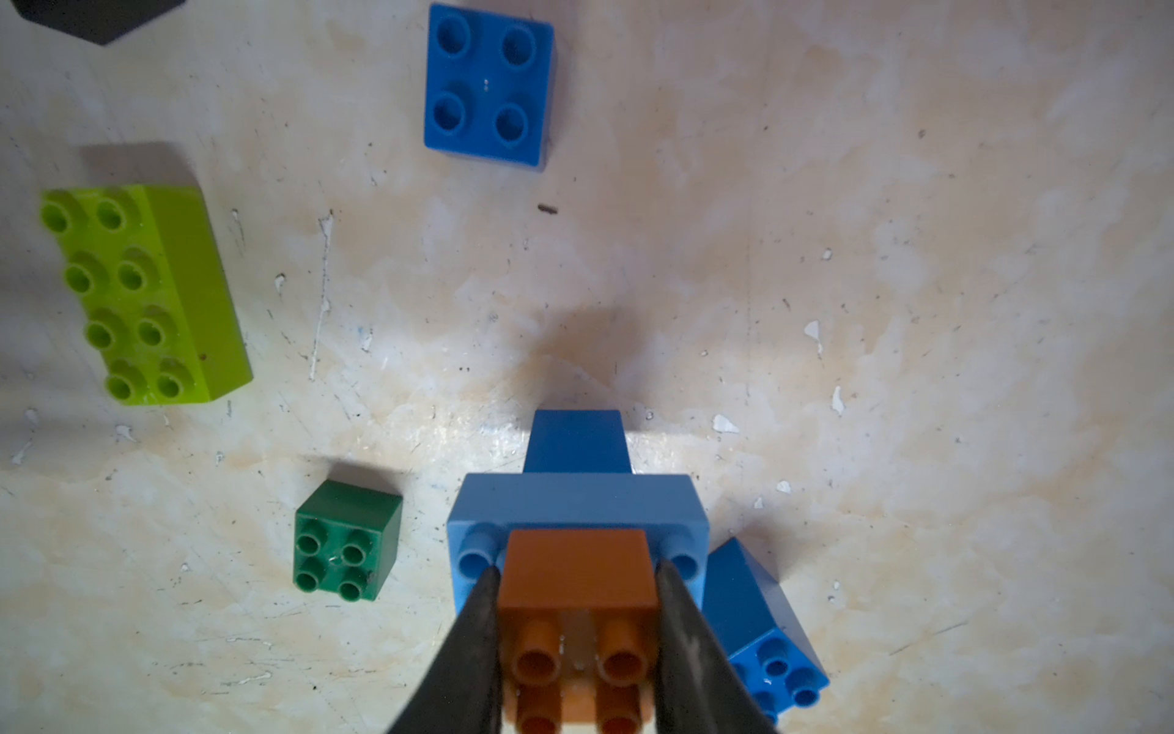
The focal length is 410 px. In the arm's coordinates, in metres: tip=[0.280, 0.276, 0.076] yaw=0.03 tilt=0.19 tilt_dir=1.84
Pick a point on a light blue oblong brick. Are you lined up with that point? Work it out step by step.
Light blue oblong brick: at (575, 502)
Spot straight below the gripper: (576, 587)
Error right in the image ≈ -0.001 m
Error up in the image ≈ 0.013 m
Image right, in the arm's axes = (cos(yaw), sin(yaw)) = (cos(0.03), sin(0.03)) = (1.000, 0.030)
Image up, in the arm's axes = (-sin(yaw), cos(yaw)) = (-0.030, 1.000)
Move = error right × image right + error up × image up = -0.001 × (1.000, 0.030) + 0.013 × (-0.030, 1.000) = (-0.001, 0.013) m
Target = tip + move = (0.280, 0.276) + (-0.001, 0.013) = (0.279, 0.289) m
Distance to move = √((-0.001)² + 0.013²) = 0.013 m
Lined up (within 0.02 m)? 0.013 < 0.02, so yes
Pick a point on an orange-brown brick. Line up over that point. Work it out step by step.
Orange-brown brick: at (578, 558)
Spot straight below the gripper: (576, 587)
Error right in the image ≈ 0.000 m
Error up in the image ≈ 0.012 m
Image right, in the arm's axes = (cos(yaw), sin(yaw)) = (cos(0.03), sin(0.03)) = (1.000, 0.030)
Image up, in the arm's axes = (-sin(yaw), cos(yaw)) = (-0.030, 1.000)
Move = error right × image right + error up × image up = 0.000 × (1.000, 0.030) + 0.012 × (-0.030, 1.000) = (0.000, 0.012) m
Target = tip + move = (0.280, 0.276) + (0.000, 0.012) = (0.280, 0.288) m
Distance to move = √(0.000² + 0.012²) = 0.012 m
Lined up before the move (within 0.02 m)? 0.012 < 0.02, so yes
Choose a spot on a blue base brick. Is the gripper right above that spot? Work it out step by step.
Blue base brick: at (576, 441)
Spot straight below the gripper: (576, 587)
Error right in the image ≈ -0.003 m
Error up in the image ≈ 0.012 m
Image right, in the arm's axes = (cos(yaw), sin(yaw)) = (cos(0.03), sin(0.03)) = (1.000, 0.030)
Image up, in the arm's axes = (-sin(yaw), cos(yaw)) = (-0.030, 1.000)
Move = error right × image right + error up × image up = -0.003 × (1.000, 0.030) + 0.012 × (-0.030, 1.000) = (-0.003, 0.012) m
Target = tip + move = (0.280, 0.276) + (-0.003, 0.012) = (0.277, 0.288) m
Distance to move = √((-0.003)² + 0.012²) = 0.012 m
Lined up (within 0.02 m)? 0.012 < 0.02, so yes
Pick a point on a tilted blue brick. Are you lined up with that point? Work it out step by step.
Tilted blue brick: at (755, 610)
Spot straight below the gripper: (576, 587)
Error right in the image ≈ 0.060 m
Error up in the image ≈ -0.042 m
Image right, in the arm's axes = (cos(yaw), sin(yaw)) = (cos(0.03), sin(0.03)) = (1.000, 0.030)
Image up, in the arm's axes = (-sin(yaw), cos(yaw)) = (-0.030, 1.000)
Move = error right × image right + error up × image up = 0.060 × (1.000, 0.030) + (-0.042) × (-0.030, 1.000) = (0.061, -0.040) m
Target = tip + move = (0.280, 0.276) + (0.061, -0.040) = (0.341, 0.236) m
Distance to move = √(0.061² + (-0.040)²) = 0.073 m
Lined up (within 0.02 m)? 0.073 ≥ 0.02, so no
